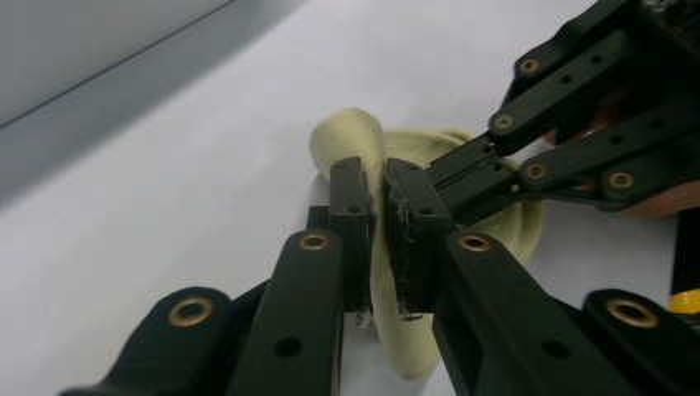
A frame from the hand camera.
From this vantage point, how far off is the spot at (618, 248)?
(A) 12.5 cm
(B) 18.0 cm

B

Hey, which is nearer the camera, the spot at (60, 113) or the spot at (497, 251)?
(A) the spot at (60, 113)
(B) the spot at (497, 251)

B

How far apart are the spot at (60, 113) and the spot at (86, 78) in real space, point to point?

1.8 cm

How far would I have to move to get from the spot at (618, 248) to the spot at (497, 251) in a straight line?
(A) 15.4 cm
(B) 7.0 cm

A

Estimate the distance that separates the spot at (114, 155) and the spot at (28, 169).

2.8 cm

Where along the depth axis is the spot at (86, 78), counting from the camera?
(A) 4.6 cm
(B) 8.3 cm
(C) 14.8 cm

C

